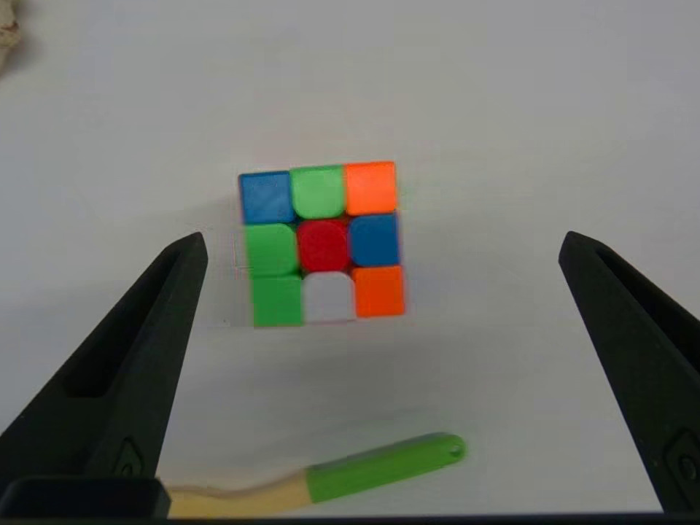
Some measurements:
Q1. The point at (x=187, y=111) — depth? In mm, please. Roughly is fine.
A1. 222 millimeters

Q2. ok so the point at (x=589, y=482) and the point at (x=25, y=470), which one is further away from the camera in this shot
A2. the point at (x=589, y=482)

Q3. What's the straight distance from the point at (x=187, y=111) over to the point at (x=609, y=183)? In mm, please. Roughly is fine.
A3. 204 millimeters

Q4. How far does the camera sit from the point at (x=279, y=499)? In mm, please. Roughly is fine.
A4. 222 millimeters

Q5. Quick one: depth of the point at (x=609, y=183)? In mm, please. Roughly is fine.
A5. 223 millimeters

